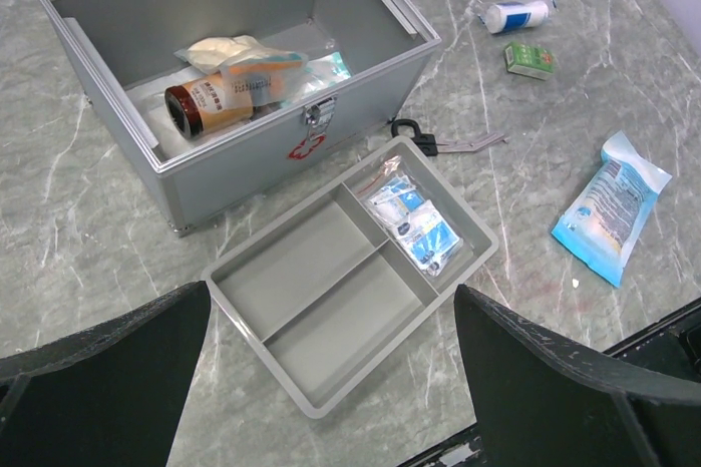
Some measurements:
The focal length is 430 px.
**Question:** Report fingertip-to-teal-printed packet at column 601, row 222 range.
A) 14 cm
B) 44 cm
C) 30 cm
D) 21 cm
**Answer:** B)

**Question:** Compute the lateral displacement of the brown bottle from the center of the fingertips.
A) right by 11 cm
B) left by 11 cm
**Answer:** B)

